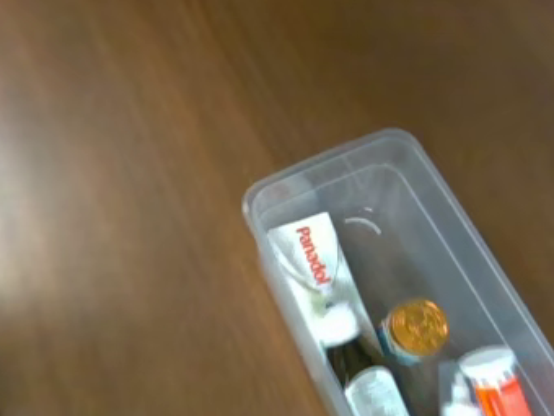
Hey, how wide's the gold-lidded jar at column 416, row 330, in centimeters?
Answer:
The gold-lidded jar at column 416, row 330: about 4.5 centimeters.
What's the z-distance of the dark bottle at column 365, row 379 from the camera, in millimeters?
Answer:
I'd say 366 millimeters.
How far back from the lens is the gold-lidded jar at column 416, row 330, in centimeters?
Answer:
The gold-lidded jar at column 416, row 330 sits about 37.8 centimeters away.
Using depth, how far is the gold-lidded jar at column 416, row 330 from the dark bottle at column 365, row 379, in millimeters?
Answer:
I'd say 53 millimeters.
